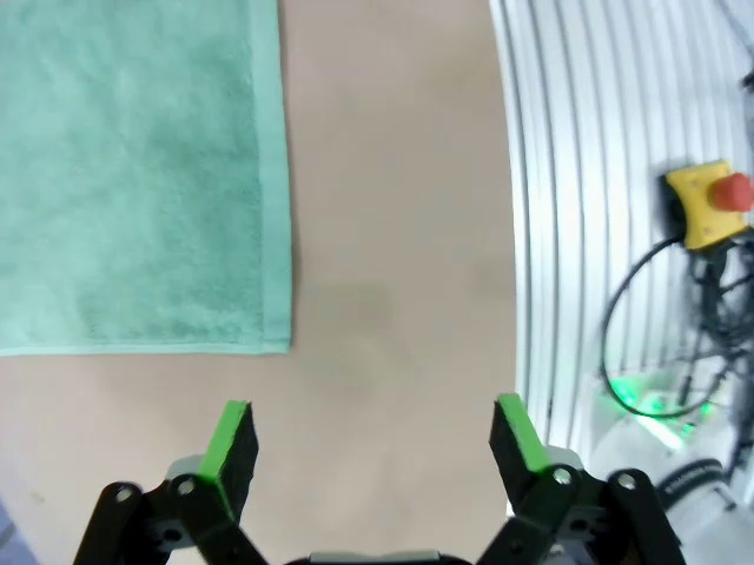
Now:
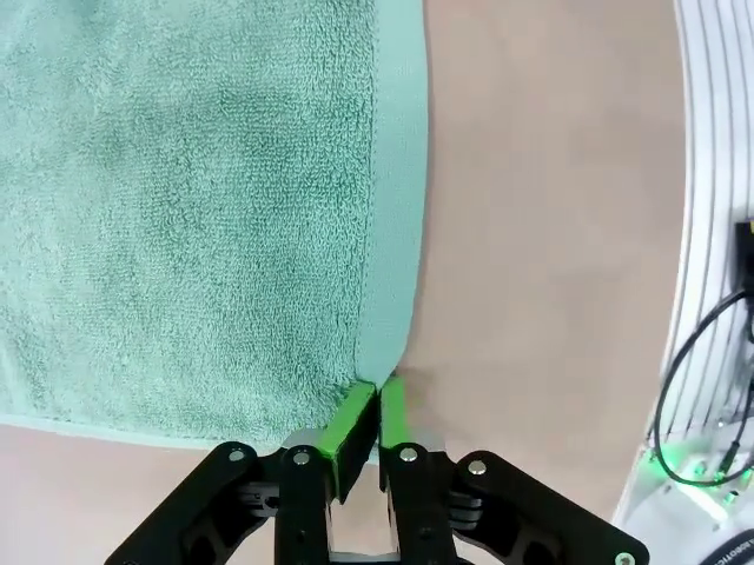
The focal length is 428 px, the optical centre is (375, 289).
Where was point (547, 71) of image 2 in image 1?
[388, 99]
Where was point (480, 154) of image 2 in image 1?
[350, 157]
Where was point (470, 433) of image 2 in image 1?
[373, 328]
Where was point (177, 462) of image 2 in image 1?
[200, 359]
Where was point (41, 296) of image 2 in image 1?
[118, 263]
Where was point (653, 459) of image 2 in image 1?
[605, 393]
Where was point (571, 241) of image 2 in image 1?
[417, 200]
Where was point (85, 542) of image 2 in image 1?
[138, 440]
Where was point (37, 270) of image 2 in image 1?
[114, 248]
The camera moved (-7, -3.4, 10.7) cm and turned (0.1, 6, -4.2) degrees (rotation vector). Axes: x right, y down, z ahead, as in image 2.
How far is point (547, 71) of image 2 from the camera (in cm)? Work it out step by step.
Same point in image 1: (388, 99)
Lens distortion: too large to triangulate
Estimated depth ≈ 13.2 cm
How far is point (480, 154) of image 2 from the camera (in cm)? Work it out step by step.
Same point in image 1: (350, 157)
Lens distortion: small
With the camera's turn undone = (350, 157) rotated by (-0.1, -6, 4.2) degrees = (315, 153)
Disparity in x = 315 − 480 = -165 px
Pixels from centre = 315 − 375 = -60 px
Depth = (focal length × move right − pixels from centre × move ahead) ÷ disparity = (428 × (-7) − (-60) × 10.7) ÷ (-165) = (-2996 − (-642)) ÷ (-165) = -2354 ÷ (-165) = 14.3 cm
